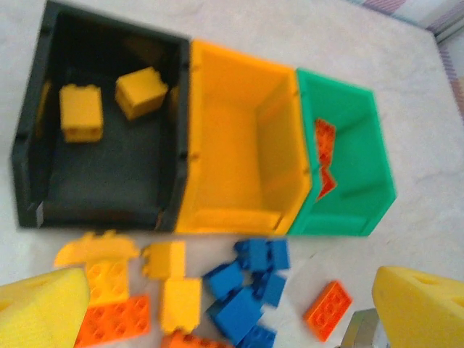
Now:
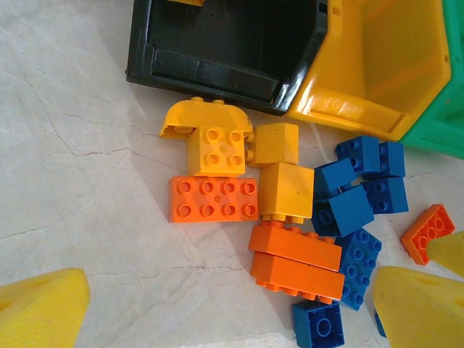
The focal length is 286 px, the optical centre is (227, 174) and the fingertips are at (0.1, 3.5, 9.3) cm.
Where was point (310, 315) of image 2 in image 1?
out of view
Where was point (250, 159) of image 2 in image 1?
[146, 273]
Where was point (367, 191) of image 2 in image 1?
[256, 288]
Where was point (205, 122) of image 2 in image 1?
[91, 258]
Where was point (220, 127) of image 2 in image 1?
[104, 261]
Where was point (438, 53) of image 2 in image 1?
[299, 167]
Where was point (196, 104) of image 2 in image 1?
[84, 243]
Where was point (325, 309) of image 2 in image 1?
out of view
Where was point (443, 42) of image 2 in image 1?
[302, 158]
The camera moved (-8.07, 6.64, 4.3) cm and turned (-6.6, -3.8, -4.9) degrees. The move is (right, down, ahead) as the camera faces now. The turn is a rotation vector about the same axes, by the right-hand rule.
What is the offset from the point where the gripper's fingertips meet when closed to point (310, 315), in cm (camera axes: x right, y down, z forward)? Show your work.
Match in image 1: out of view, so can't triangulate
Depth by eye: about 21.9 cm
Right of the camera = (x - centre x) * depth / focal length = (310 - 227) * 21.9 / 286 = 6.4 cm
Down from the camera = (y - centre y) * depth / focal length = (315 - 174) * 21.9 / 286 = 10.8 cm
From the fingertips = (right, down, depth) - fingertips = (6.4, 10.8, 21.9) - (0.1, 3.5, 9.3) = (6.3, 7.3, 12.6) cm
Between the fingers? no
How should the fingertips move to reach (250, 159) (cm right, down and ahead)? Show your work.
Match in image 1: (146, 273)
Lens distortion: small
Without the rotation = (146, 273) rotated by (6.6, 3.8, 4.9) degrees = (162, 230)
Disparity in x = 162 - 250 = -88 px
Pixels from centre = 162 - 227 = -65 px
Depth = (focal length * move right - pixels from centre * move ahead) / disparity = (286 * (-8.07) - (-65) * 4.3) / (-88) = (-2308.02 - (-279.5)) / (-88) = -2028.52 / (-88) = 23.1 cm
Right of the camera = (x - centre x) * depth / focal length = (250 - 227) * 23.1 / 286 = 1.9 cm
Down from the camera = (y - centre y) * depth / focal length = (159 - 174) * 23.1 / 286 = -1.2 cm
From the fingertips = (right, down, depth) - fingertips = (1.9, -1.2, 23.1) - (0.1, 3.5, 9.3) = (1.8, -4.7, 13.8) cm
Between the fingers? no
